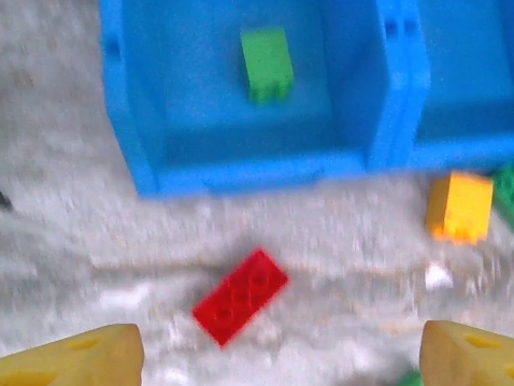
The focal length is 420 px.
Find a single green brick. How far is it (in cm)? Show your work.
Location: (267, 63)
Edge pixels: (262, 29), (274, 100)
Span in the image = √((274 - 262)² + (100 - 29)²) = 72 px
Real span ≈ 5.0 cm
Depth = focal length · real span / span in the image = 420 · 5.0 / 72 = 29.2 cm
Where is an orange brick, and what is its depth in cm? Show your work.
Location: (459, 205)
Edge pixels: (454, 241), (464, 173)
Span in the image = √((464 - 454)² + (241 - 173)²) = 69 px
Real span ≈ 4.8 cm
Depth = focal length · real span / span in the image = 420 · 4.8 / 69 = 29.2 cm
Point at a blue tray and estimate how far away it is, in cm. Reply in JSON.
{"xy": [129, 123], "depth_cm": 20.8}
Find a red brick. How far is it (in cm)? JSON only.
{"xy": [240, 296], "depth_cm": 28.2}
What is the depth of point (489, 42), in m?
0.346
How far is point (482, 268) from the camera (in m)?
0.318
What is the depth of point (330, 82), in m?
0.323
